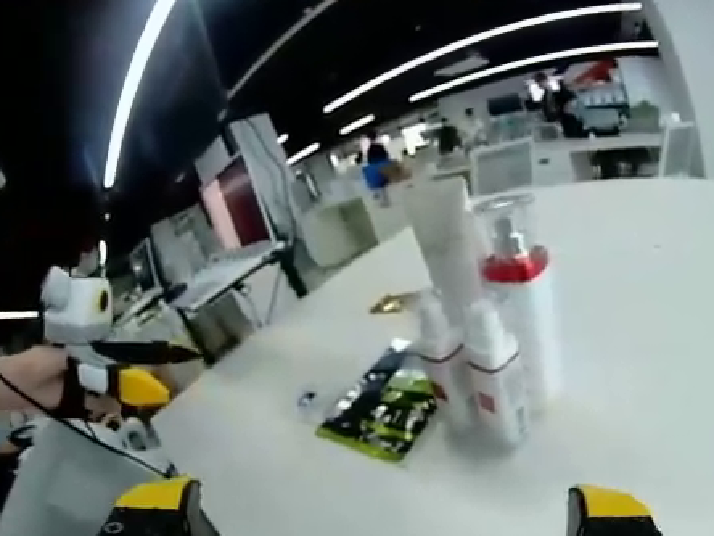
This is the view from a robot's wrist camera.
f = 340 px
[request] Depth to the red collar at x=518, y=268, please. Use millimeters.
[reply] 191 mm
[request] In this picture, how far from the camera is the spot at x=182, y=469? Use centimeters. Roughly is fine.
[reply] 33 cm
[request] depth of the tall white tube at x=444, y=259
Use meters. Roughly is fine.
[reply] 0.23 m
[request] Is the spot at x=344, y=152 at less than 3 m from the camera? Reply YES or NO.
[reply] NO
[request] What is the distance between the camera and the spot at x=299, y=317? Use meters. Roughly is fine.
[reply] 0.67 m
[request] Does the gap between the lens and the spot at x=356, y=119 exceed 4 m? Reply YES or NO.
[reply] YES
